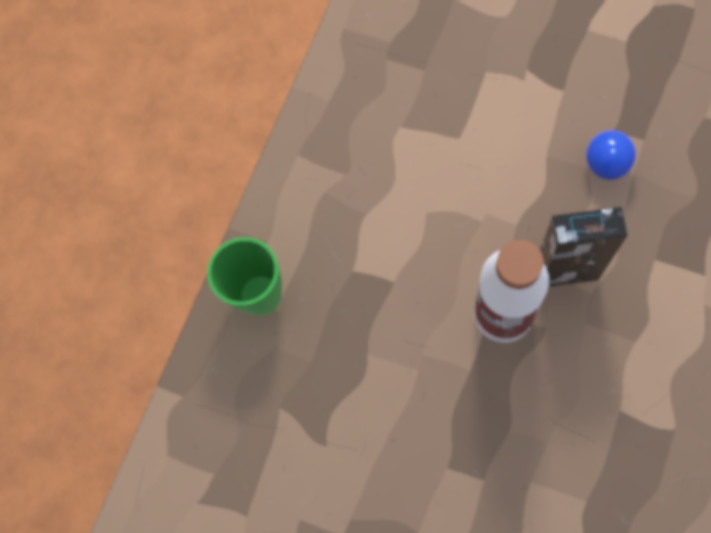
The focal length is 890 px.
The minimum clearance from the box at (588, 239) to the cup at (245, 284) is 19.6 centimeters.
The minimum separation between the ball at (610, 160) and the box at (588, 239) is 6.1 centimeters.
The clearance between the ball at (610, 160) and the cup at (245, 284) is 26.1 centimeters.
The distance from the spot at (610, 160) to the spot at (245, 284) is 30.7 centimeters.
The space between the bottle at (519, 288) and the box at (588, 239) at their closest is 1.2 centimeters.
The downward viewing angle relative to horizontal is 72°.
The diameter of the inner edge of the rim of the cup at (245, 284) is 4.6 centimeters.
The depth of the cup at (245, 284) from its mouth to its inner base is 6.6 centimeters.
